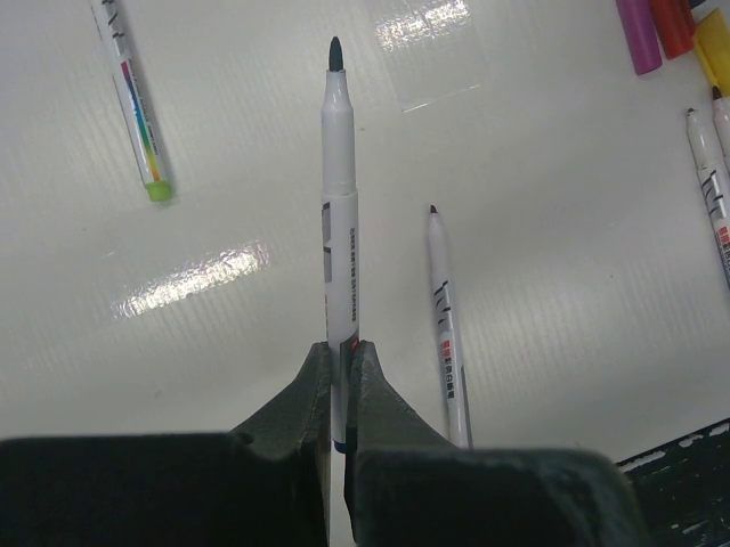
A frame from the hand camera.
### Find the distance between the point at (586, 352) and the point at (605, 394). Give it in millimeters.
Around 26 mm, point to point.

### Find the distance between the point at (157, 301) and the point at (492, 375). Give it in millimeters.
Around 171 mm, point to point.

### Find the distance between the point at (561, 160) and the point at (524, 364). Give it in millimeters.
Around 106 mm, point to point.

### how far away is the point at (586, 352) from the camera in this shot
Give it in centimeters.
Approximately 23.2 cm.

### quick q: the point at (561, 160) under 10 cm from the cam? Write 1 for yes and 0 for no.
0

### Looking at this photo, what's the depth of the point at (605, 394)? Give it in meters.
Somewhere near 0.235 m.

